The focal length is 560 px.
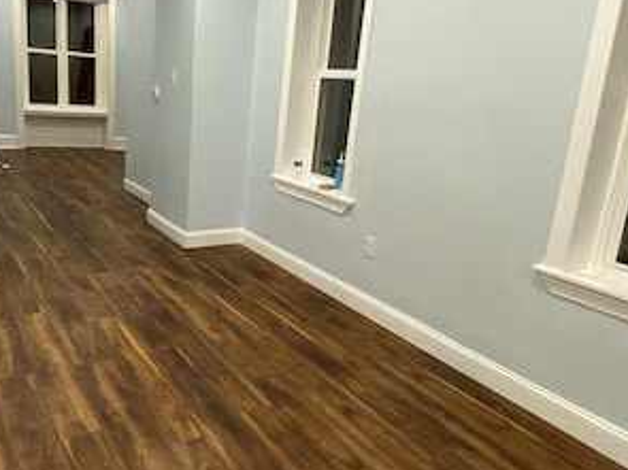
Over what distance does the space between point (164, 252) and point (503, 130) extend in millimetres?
2632

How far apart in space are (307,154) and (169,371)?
214cm

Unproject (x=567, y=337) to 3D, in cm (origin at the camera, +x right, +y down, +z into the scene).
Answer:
(103, 42, 253)

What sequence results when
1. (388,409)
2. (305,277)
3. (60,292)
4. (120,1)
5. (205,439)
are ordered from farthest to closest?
(120,1) > (305,277) > (60,292) > (388,409) > (205,439)

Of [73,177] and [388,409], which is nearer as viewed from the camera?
[388,409]

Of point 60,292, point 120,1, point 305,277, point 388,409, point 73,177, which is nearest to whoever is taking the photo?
point 388,409

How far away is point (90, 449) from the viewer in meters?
1.99

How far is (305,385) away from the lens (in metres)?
2.63

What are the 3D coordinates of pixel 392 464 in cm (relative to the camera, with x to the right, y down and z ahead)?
(27, 85, 219)

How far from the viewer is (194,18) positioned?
3.97 meters

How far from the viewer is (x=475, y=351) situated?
288cm

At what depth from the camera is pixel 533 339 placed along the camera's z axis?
265cm

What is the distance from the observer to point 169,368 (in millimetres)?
2611

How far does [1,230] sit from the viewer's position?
4311 mm

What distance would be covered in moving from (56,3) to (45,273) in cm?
595

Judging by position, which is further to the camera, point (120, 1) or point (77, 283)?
point (120, 1)

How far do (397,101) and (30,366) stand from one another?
92.1 inches

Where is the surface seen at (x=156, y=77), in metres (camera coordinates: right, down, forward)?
(-1.41, -1.39, 4.69)

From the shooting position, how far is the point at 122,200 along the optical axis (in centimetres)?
563

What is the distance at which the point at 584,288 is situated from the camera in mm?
2428

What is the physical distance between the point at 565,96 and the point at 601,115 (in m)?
0.16

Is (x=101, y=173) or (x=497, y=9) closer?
(x=497, y=9)

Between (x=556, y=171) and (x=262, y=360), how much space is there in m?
1.59
